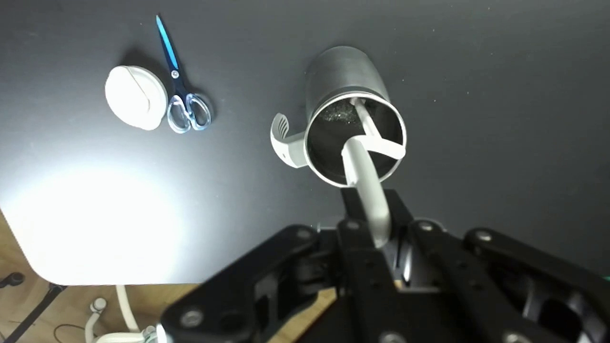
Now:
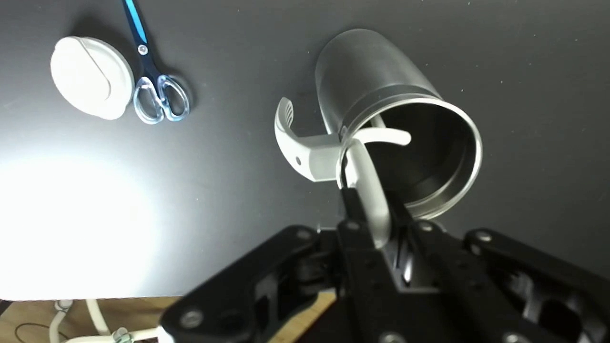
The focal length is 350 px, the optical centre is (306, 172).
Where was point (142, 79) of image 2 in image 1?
[174, 97]
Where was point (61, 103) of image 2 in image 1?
[112, 118]
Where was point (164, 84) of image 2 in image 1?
[191, 101]
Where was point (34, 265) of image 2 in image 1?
[83, 254]
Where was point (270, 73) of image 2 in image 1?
[275, 90]
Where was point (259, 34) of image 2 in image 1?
[266, 59]
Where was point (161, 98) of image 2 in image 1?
[188, 112]
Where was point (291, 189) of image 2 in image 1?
[296, 187]
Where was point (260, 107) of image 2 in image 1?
[268, 117]
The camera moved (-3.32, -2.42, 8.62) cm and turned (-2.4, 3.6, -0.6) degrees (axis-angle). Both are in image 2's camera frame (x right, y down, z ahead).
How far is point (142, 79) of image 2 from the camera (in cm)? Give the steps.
Match in image 1: (174, 97)
Lens distortion: small
Without the rotation = (174, 97) rotated by (2.4, -3.6, 0.6) degrees = (148, 78)
Disparity in x = 148 - 142 = 6 px, too small to triangulate
Depth by eye ≈ 40.8 cm
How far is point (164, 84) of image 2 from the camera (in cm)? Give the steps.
Match in image 1: (191, 101)
Lens distortion: small
Without the rotation = (191, 101) rotated by (2.4, -3.6, 0.6) degrees = (166, 82)
Disparity in x = 166 - 164 = 2 px, too small to triangulate
Depth by eye ≈ 41.1 cm
